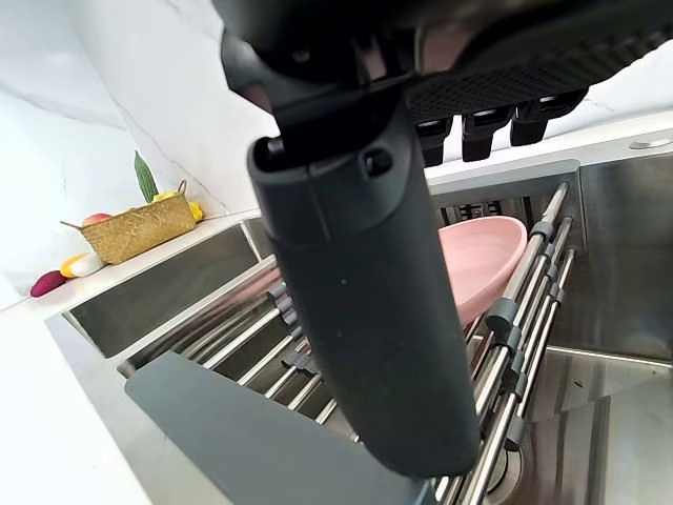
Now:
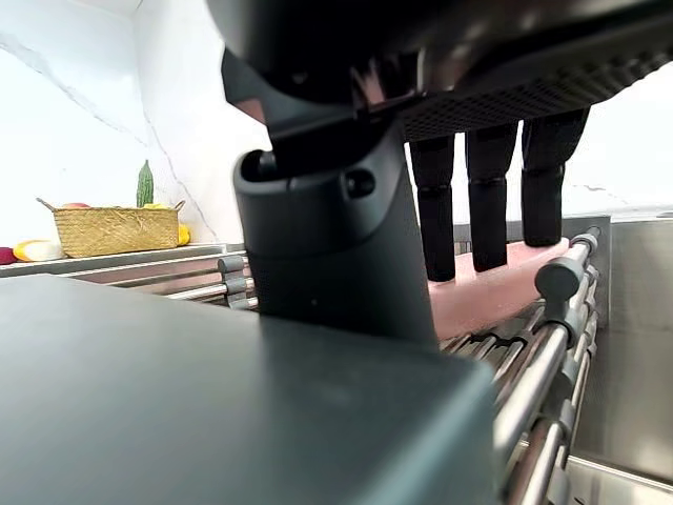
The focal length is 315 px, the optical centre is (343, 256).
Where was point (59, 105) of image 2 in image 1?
[30, 113]
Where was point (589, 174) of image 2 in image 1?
hidden
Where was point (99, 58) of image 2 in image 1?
[44, 49]
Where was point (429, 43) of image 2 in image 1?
on the gripper
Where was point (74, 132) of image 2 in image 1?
[55, 136]
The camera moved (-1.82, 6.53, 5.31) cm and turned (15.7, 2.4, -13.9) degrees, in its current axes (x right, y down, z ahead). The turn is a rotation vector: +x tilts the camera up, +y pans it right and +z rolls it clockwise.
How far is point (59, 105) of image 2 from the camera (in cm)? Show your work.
In image 1: (30, 113)
Lens distortion: too large to triangulate
Estimated depth ~ 87.2 cm
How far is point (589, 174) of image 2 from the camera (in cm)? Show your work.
In image 1: hidden, so can't triangulate
Estimated depth ~ 36.3 cm
